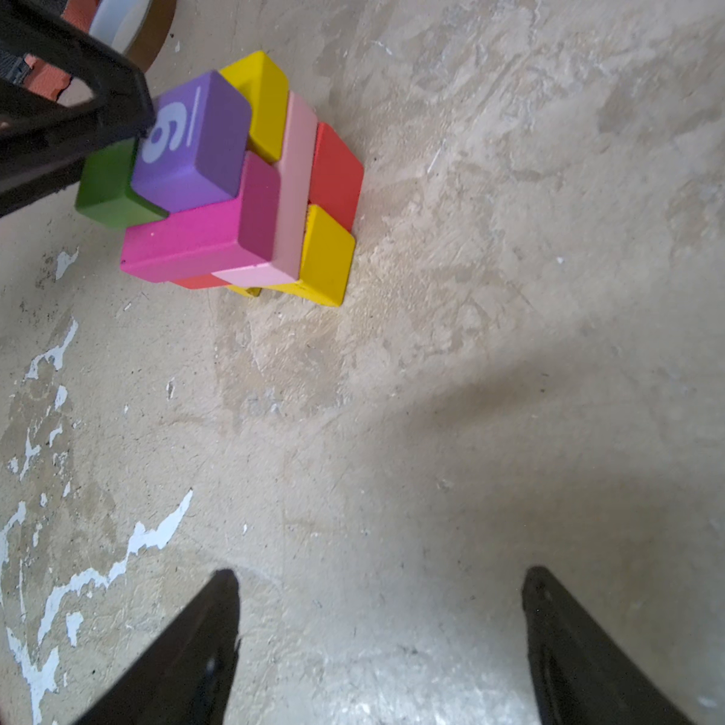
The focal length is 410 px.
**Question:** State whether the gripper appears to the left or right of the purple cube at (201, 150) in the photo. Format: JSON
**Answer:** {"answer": "right"}

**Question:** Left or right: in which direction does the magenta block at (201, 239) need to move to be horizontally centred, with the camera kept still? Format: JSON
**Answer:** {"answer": "right"}

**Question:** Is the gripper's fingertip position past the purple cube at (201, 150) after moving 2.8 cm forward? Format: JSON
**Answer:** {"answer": false}

